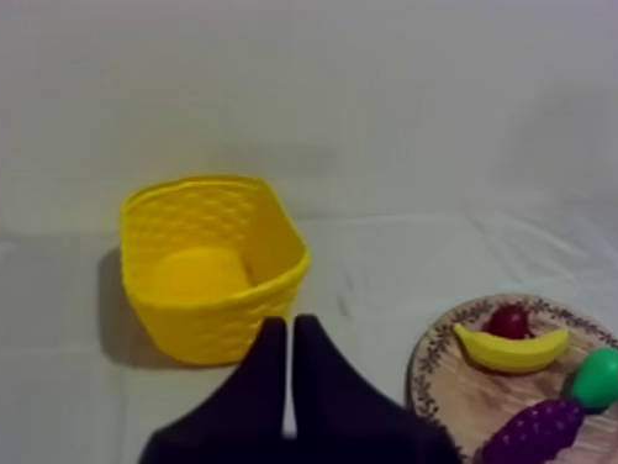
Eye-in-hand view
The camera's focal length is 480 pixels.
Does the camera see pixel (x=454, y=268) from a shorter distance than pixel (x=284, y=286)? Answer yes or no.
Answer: no
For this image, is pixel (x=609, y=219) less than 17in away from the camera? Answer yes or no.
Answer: no
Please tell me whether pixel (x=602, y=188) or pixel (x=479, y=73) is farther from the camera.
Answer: pixel (x=602, y=188)
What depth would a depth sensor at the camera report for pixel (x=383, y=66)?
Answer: 25.2in
